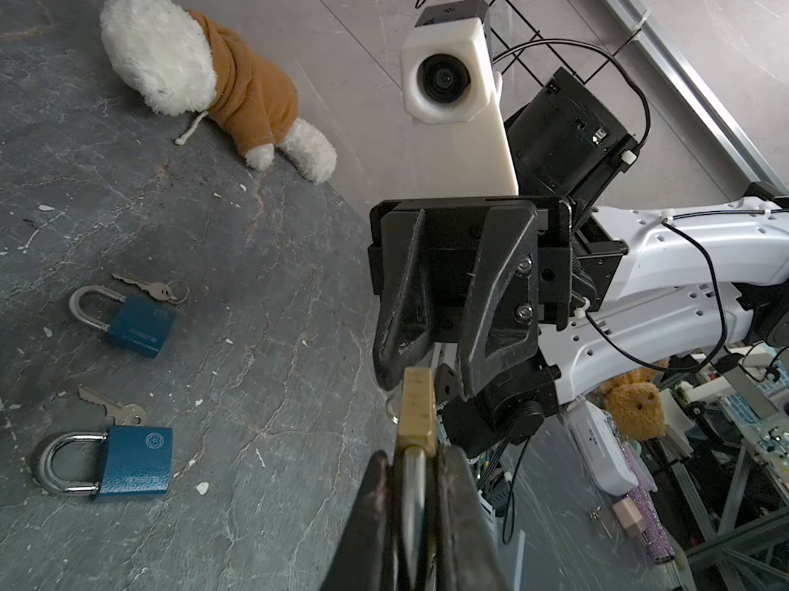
Which side of centre, right or left, is the only one the blue padlock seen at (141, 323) is present in? left
Treating the picture as a map oriented with south at the top, which is further south: the blue padlock or the key seen at (129, 414)? the blue padlock
If the camera pans left, will the key seen at (129, 414) drift toward the middle of the frame? yes
If the gripper moved sideways into the blue padlock, which side of the gripper, left or right, would trail behind the contact, as the camera sees it? right
If the hand sits mid-frame, which side of it, right or left, has more room to spare because of the key seen at (129, 414)? right
